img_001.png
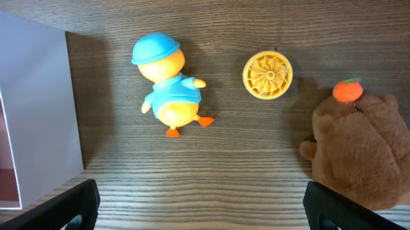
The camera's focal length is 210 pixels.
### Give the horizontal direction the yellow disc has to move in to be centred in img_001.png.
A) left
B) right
A) left

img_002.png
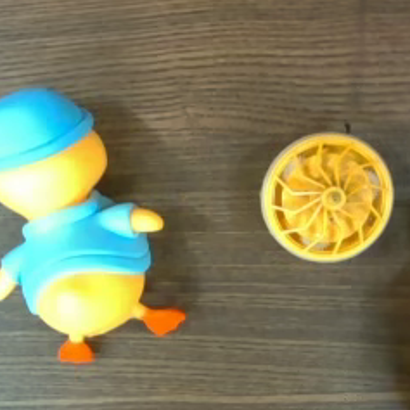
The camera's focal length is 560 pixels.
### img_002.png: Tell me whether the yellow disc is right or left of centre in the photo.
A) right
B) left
A) right

